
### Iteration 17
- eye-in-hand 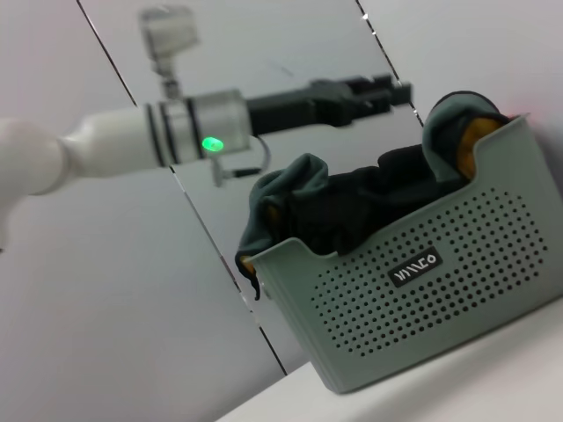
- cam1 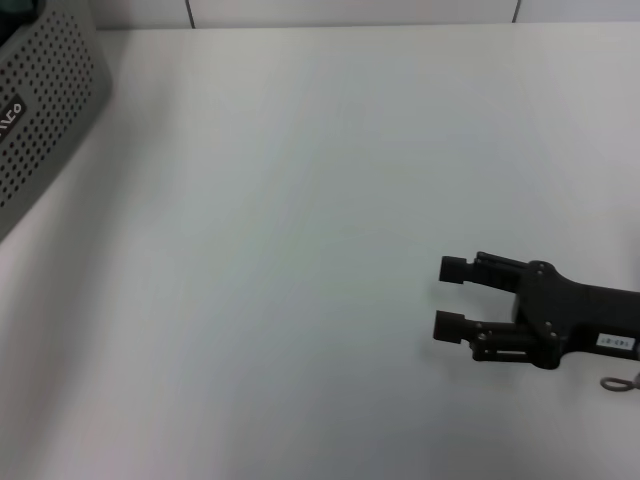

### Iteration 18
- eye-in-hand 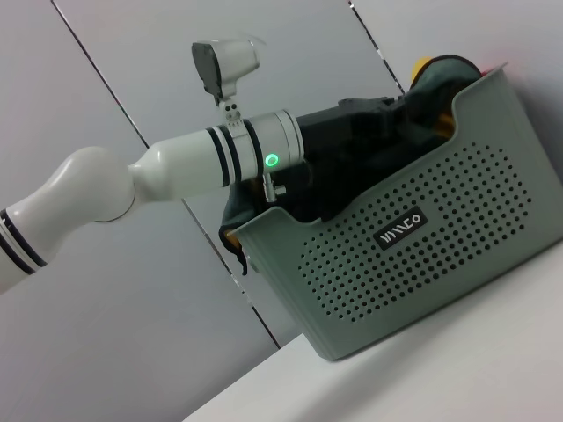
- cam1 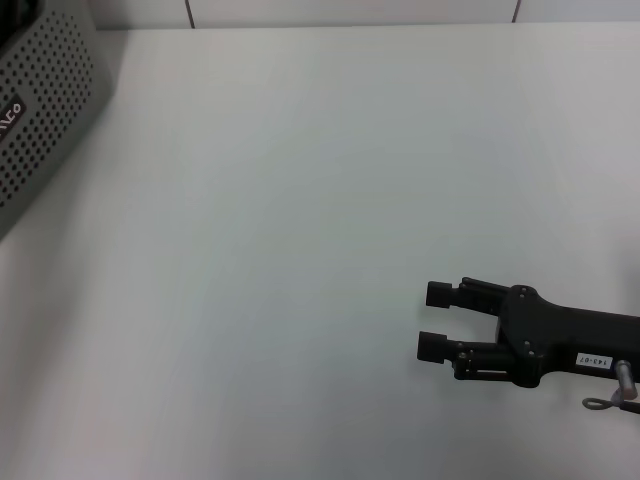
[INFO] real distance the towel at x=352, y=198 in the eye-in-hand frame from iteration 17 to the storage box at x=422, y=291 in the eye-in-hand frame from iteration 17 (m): 0.126
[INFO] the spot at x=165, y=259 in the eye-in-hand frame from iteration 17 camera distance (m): 0.806
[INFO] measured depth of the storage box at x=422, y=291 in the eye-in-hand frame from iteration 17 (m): 0.577
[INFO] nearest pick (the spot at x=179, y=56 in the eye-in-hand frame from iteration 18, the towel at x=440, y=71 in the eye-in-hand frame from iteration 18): towel at x=440, y=71 in the eye-in-hand frame from iteration 18
